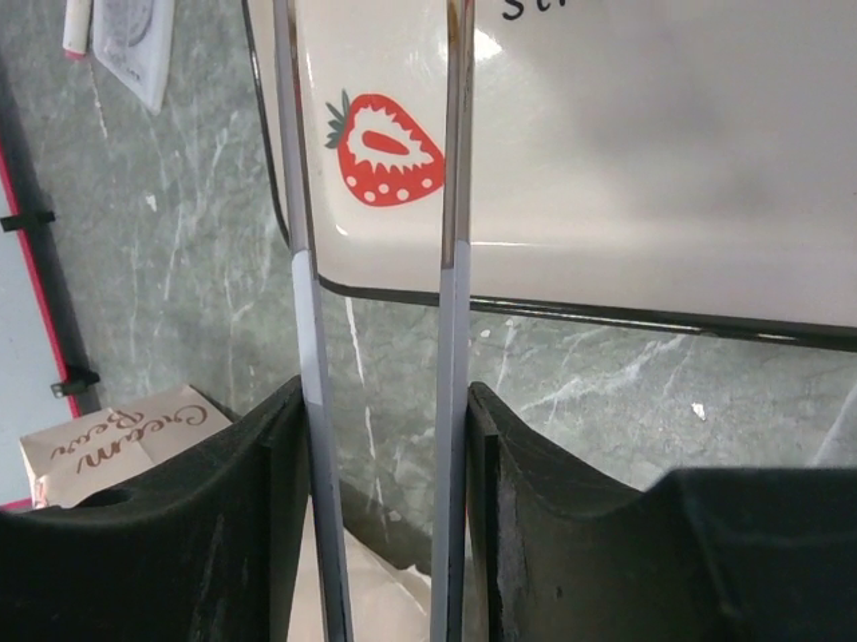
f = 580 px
Input: How much farther forward along the tool axis is the paper bag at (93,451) than the fingertips? Reply in plain English.
Output: About 7.9 cm.
Input: Relative to my fingertips, how far to the side is the paper bag? Reply in plain English.
Output: 18.6 cm left, more or less.
